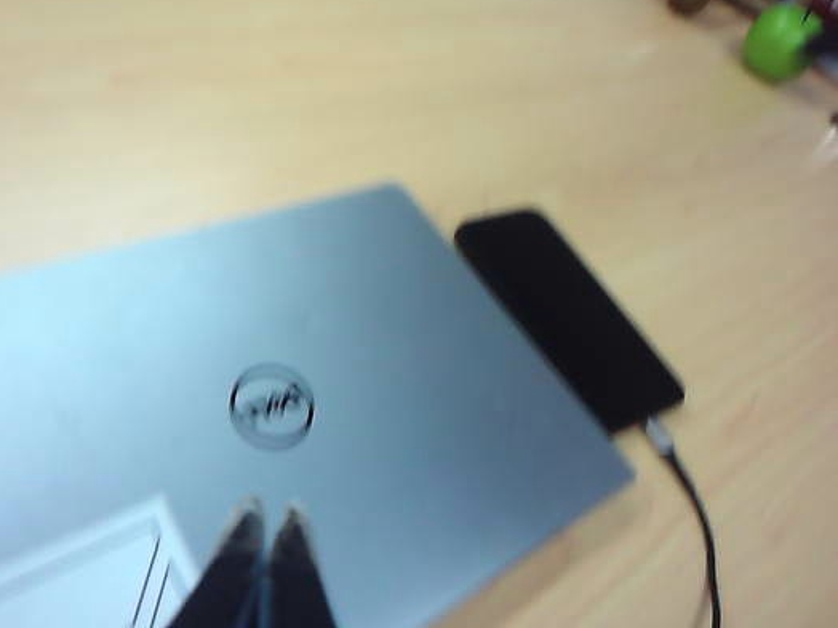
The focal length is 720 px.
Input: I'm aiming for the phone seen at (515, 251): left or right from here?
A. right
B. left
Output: A
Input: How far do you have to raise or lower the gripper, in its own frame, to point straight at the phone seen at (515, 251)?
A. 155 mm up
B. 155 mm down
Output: B
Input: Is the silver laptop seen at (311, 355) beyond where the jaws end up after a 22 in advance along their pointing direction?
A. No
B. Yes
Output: A
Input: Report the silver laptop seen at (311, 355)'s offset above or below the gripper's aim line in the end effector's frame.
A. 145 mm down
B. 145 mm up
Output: A
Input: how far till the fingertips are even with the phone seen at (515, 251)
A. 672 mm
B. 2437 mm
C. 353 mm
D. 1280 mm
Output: C
